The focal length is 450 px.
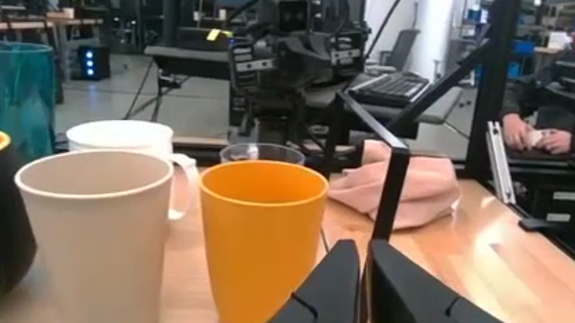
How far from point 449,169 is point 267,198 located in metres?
0.376

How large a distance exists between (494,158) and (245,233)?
0.593m

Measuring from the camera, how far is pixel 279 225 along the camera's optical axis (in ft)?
0.821

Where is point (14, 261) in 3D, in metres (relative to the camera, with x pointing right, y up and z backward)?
(-0.173, -0.064, -0.294)

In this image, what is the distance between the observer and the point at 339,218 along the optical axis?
572mm

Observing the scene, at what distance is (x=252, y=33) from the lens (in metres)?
0.580

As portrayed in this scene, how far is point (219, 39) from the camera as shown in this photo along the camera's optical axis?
3.796 feet

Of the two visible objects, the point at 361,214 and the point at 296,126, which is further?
the point at 296,126

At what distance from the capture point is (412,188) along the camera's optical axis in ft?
1.855

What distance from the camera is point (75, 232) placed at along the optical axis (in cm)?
24.5

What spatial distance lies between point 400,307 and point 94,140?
358mm

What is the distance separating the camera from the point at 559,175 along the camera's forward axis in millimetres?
772

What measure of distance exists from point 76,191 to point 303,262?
0.493 ft

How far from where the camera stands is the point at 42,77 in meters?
0.381

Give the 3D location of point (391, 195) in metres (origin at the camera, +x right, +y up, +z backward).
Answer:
(0.060, -0.019, -0.252)

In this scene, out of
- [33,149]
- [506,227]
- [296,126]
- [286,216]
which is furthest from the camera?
[296,126]

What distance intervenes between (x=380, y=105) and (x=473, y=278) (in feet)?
2.053

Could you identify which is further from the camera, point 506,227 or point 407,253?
point 506,227

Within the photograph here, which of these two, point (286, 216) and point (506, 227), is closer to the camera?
point (286, 216)

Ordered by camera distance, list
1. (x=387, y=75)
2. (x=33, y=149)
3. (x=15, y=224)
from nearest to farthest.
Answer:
1. (x=15, y=224)
2. (x=33, y=149)
3. (x=387, y=75)

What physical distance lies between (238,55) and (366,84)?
646 mm

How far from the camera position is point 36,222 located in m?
0.250

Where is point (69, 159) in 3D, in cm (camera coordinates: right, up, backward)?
(-13.6, 0.1, -29.2)
